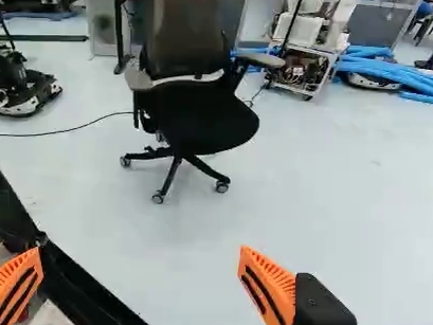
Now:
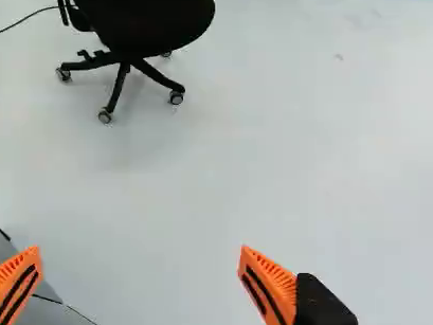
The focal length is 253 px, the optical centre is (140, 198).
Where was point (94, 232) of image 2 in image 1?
[142, 302]
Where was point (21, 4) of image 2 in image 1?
[97, 109]
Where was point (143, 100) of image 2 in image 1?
[192, 186]
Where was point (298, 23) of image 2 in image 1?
[330, 133]
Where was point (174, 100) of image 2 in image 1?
[219, 188]
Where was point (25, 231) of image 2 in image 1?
hidden
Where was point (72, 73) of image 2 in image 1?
[133, 161]
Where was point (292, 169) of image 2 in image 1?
[340, 262]
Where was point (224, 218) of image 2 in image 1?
hidden
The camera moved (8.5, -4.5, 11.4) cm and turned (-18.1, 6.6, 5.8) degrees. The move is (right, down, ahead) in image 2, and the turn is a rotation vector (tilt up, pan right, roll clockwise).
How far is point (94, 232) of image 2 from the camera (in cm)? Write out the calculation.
Same point in image 1: (142, 302)
Lens distortion: small
Corrected for the turn = (142, 302) rotated by (18.1, -6.6, -5.8) degrees = (119, 218)
Parallax in x = 119 - 94 = 25 px
Pixels from centre = 119 - 140 = -21 px
Depth = (focal length * move right - pixels from centre * move ahead) / parallax = (253 * 8.5 - (-21) * 11.4) / 25 = (2150.5 - (-239.4)) / 25 = 2389.9 / 25 = 95.6 cm
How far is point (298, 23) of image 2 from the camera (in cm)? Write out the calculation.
Same point in image 1: (330, 133)
Lens distortion: small
Corrected for the turn = (330, 133) rotated by (18.1, -6.6, -5.8) degrees = (300, 26)
Parallax in y = 26 - 23 = 3 px, too small to triangulate
Depth by eye ≈ 166.5 cm
